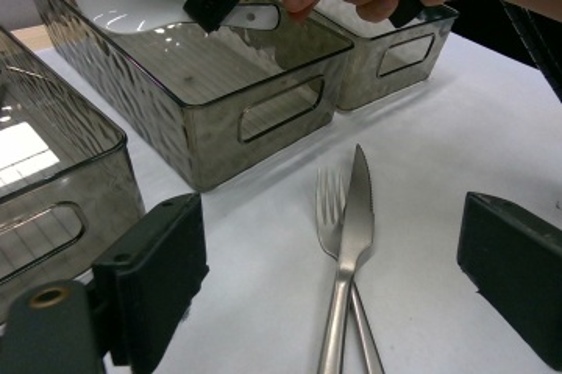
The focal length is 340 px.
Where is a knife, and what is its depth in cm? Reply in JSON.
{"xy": [120, 16], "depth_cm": 22.0}
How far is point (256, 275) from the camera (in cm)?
20.9
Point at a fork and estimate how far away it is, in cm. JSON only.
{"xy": [330, 190], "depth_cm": 26.3}
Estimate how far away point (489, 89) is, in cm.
41.5
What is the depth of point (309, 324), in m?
0.193
